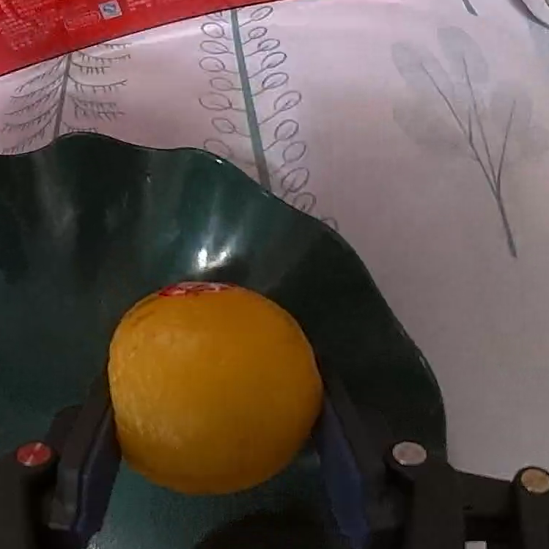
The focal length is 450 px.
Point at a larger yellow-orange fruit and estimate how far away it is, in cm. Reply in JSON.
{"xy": [213, 373], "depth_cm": 8.9}
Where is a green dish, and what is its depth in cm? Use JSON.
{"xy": [34, 251], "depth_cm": 14.9}
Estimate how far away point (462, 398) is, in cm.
12.5
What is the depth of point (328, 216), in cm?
15.4
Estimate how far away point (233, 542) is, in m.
0.11
